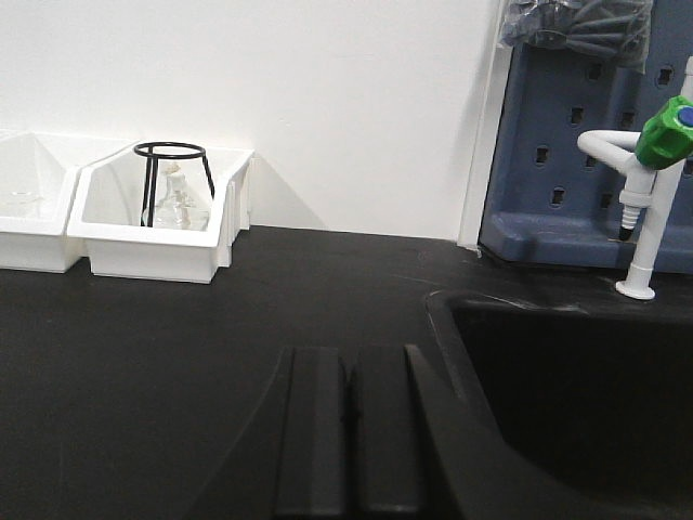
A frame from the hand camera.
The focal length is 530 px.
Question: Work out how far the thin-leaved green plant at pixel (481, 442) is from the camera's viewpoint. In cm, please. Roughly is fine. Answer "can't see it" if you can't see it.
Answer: can't see it

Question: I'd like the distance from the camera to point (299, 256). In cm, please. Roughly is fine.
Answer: 69cm

